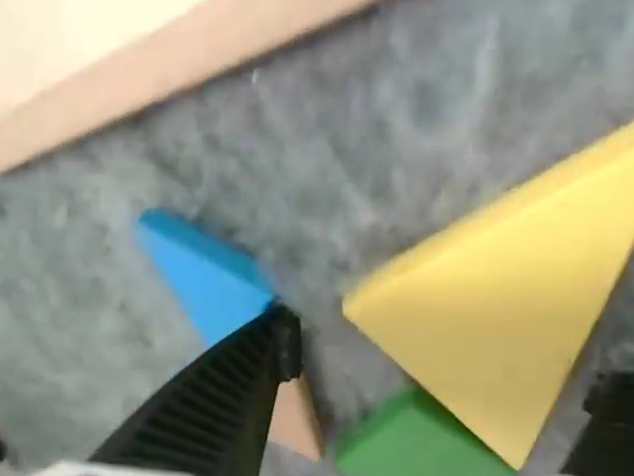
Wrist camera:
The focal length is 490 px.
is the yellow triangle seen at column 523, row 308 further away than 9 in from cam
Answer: No
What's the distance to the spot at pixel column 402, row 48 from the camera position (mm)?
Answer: 82 mm
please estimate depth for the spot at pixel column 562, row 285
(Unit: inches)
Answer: 3.4 in
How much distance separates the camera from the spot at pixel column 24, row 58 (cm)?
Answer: 10.2 cm
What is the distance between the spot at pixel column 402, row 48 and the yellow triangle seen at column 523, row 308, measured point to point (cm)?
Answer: 5.2 cm
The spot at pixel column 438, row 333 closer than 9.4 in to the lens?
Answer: Yes
